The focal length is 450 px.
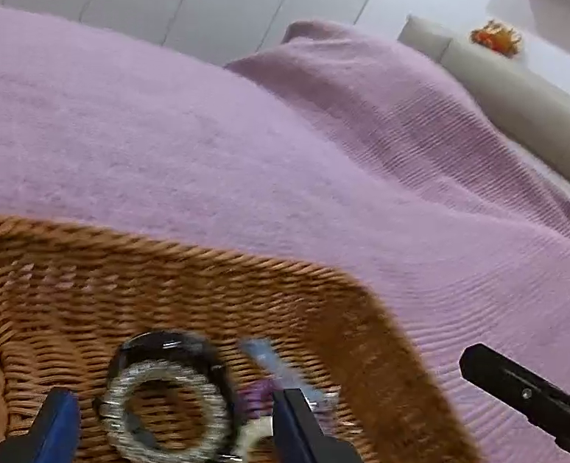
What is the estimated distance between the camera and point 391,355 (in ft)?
1.014

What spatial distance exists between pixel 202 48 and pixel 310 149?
1.352m

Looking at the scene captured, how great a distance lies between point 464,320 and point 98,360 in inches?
20.58

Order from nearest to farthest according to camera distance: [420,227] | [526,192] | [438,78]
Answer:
[420,227]
[526,192]
[438,78]

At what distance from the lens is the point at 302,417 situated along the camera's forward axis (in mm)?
103

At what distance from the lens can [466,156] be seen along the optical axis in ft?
3.853

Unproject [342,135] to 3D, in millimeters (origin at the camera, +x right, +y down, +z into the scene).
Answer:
(166, -268, 1253)

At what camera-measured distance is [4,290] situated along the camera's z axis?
191 mm

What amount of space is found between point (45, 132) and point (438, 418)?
1.499ft

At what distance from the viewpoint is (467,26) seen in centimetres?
188.1

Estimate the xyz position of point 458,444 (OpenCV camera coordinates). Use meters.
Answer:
(0.118, 0.128, 0.254)

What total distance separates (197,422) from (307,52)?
4.935 feet

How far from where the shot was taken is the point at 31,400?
6.92 inches

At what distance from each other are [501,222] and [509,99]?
2.722 ft

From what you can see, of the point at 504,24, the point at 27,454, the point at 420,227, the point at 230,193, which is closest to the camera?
the point at 27,454

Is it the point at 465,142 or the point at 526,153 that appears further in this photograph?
the point at 526,153

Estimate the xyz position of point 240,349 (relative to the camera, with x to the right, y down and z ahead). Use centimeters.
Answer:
(-2.7, 7.5, 28.2)

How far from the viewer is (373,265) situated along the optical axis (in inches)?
23.99

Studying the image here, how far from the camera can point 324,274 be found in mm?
329

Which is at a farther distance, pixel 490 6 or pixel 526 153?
pixel 490 6

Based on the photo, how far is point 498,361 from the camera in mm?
198

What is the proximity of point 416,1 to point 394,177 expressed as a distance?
1.509 m

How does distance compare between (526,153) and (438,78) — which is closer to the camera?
(438,78)
